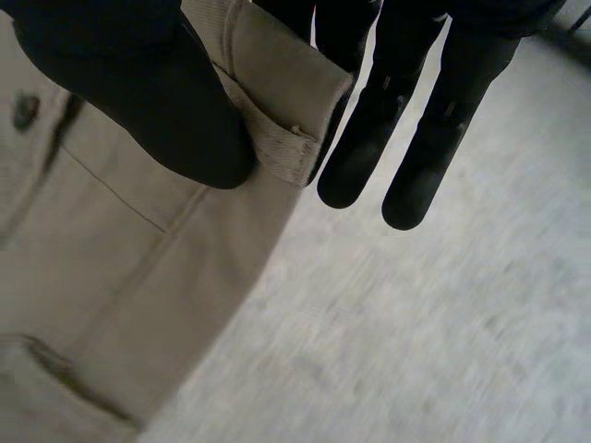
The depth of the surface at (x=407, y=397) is 52.6 centimetres.
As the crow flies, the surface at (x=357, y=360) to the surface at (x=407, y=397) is 8.7 centimetres.
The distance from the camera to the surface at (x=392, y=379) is 53.5 centimetres.
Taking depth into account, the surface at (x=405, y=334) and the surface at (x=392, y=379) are 7.4 centimetres apart.
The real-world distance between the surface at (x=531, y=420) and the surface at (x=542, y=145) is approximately 62.0 centimetres.
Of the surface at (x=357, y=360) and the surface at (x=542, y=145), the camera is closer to the surface at (x=357, y=360).
